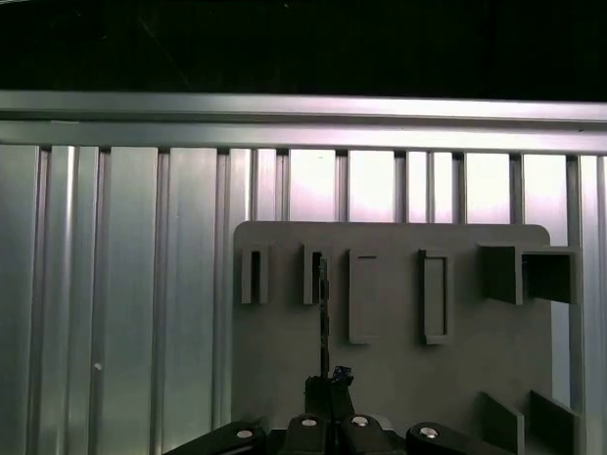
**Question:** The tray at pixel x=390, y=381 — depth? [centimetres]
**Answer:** Its depth is about 24.8 cm.

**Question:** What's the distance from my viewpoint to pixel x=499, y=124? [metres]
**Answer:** 0.265 m from the camera.

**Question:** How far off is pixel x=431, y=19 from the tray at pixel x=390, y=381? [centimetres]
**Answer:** Roughly 108.7 cm in a straight line.

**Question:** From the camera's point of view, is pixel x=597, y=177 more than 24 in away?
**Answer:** nope

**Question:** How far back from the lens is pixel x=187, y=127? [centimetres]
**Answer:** Depth: 25.9 cm.

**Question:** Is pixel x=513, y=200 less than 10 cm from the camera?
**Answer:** nope

